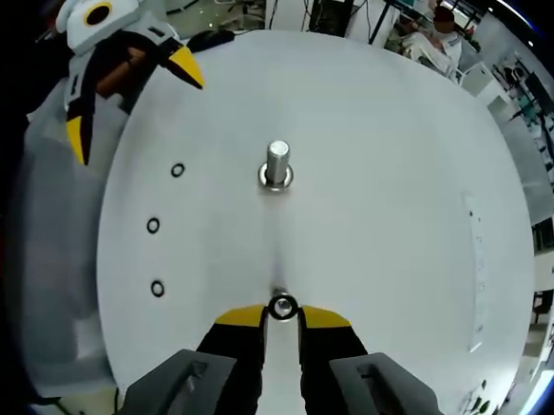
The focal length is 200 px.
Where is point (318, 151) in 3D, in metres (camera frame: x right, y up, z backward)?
(0.051, 0.069, -0.237)

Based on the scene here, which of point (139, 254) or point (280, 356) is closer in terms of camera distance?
point (280, 356)

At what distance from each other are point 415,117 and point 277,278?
0.363 metres

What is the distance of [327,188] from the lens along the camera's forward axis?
22.2 centimetres

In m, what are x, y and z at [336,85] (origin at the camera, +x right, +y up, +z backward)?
(0.100, 0.205, -0.283)

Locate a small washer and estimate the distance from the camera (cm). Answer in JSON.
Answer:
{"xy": [282, 307], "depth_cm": 12.3}

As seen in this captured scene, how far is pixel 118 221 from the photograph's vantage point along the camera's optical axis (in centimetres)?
19.8

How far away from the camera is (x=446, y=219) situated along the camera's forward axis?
0.222 m

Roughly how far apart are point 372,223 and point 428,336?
18.3 centimetres

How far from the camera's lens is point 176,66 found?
0.433 feet

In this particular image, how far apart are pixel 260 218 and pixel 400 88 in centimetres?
38.9

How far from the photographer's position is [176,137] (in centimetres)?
23.7

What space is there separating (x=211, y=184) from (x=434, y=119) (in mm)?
434

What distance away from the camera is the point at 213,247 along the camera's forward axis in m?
0.196

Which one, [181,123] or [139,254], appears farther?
[181,123]

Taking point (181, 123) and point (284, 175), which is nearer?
point (284, 175)

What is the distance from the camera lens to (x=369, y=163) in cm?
23.7

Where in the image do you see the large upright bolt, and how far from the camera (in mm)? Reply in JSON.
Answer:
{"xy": [277, 162], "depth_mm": 167}

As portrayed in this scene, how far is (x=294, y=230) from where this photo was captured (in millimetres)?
206
